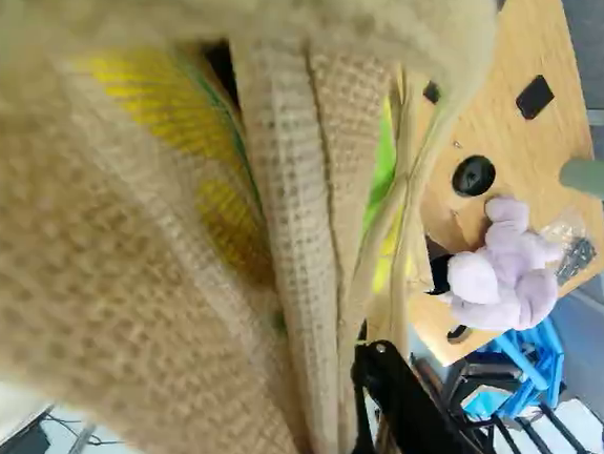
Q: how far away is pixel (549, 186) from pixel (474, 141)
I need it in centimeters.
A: 25.1
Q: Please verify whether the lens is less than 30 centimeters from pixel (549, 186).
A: no
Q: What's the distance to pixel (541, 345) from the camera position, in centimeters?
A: 148.4
